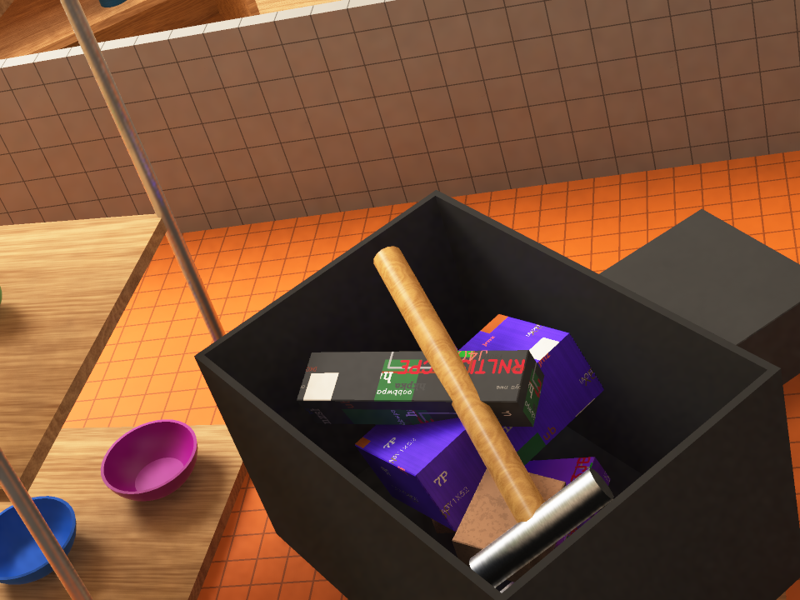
From the camera, how far is the box at (416, 387)? Tell me briefly.
That's 1.10 m.
Taking 2.6 m as the threshold, is the hammer at (491, 441) beyond it from the camera? Yes or no?
No
If I'm looking through this camera, how far away is the bowl at (23, 548)? Tell me briefly.
That's 1.32 m.
Estimate how far from the lens pixel (363, 507) is. Tell me briefly.
About 1.00 m from the camera.
What's the distance to pixel (657, 272) from the camera position? Tell me briefly.
Depth: 1.30 m.
